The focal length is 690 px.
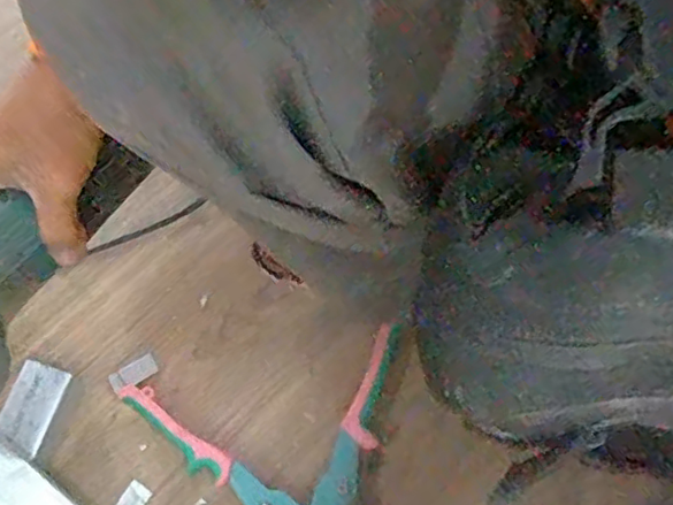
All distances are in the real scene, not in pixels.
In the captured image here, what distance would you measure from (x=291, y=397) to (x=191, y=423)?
7.8 cm

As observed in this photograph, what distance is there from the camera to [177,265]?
56.3 cm

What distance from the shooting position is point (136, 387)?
1.645ft

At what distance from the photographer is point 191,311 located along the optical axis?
545mm

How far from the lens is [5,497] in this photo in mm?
399

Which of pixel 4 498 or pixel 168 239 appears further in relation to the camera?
pixel 168 239

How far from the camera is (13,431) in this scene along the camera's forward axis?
450 mm

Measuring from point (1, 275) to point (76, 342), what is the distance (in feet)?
0.523

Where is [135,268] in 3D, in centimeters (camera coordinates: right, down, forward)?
(-16.7, 1.3, 56.0)

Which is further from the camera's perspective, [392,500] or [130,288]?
[130,288]

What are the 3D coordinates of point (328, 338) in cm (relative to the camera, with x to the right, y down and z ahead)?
(-0.8, 6.8, 54.0)

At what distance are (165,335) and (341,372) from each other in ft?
0.464

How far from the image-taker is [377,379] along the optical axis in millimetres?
509

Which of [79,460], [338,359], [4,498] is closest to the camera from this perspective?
[4,498]

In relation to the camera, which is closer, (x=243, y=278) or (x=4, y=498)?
(x=4, y=498)

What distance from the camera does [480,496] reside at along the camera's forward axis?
1.636 feet

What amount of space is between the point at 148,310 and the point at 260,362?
10.1 cm

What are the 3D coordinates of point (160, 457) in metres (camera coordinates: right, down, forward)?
(-0.130, 0.151, 0.491)

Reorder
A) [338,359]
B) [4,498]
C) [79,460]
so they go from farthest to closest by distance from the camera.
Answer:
[338,359] → [79,460] → [4,498]

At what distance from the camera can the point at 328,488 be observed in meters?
0.472

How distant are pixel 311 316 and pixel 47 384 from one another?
0.673 ft

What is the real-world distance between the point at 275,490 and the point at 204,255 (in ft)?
0.656

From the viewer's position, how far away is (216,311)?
544 millimetres
